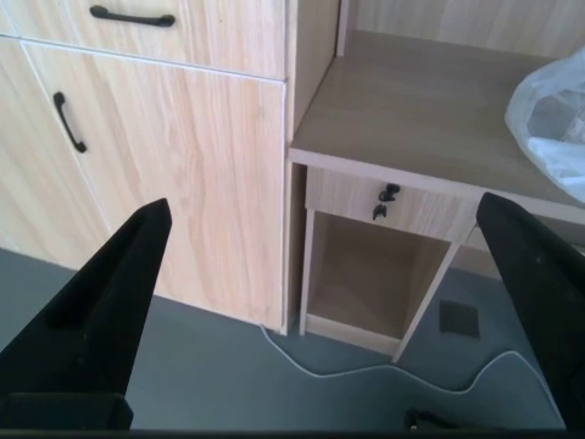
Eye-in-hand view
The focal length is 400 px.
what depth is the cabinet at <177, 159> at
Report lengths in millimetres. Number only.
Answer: 719
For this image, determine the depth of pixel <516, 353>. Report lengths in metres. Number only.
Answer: 1.118
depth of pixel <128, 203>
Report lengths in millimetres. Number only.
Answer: 848
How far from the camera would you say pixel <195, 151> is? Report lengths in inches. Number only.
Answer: 27.4
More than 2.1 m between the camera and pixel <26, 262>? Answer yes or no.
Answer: No
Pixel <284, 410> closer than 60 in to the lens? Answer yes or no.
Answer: Yes
